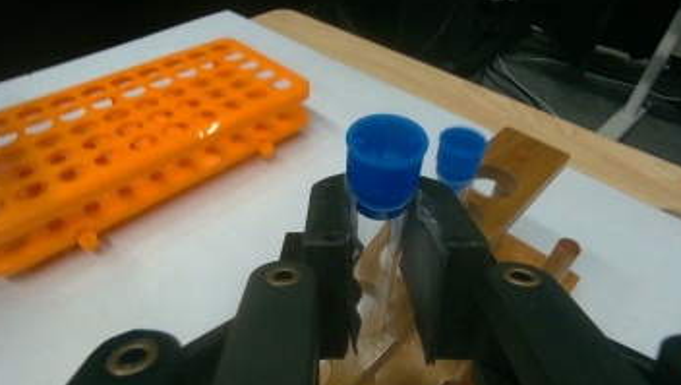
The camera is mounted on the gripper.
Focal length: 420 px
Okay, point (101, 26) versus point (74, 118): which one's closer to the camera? Point (74, 118)
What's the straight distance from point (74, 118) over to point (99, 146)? 3.5 cm
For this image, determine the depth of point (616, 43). 184.6 cm
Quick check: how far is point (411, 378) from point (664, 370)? 15.5 cm
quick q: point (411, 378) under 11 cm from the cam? Nope
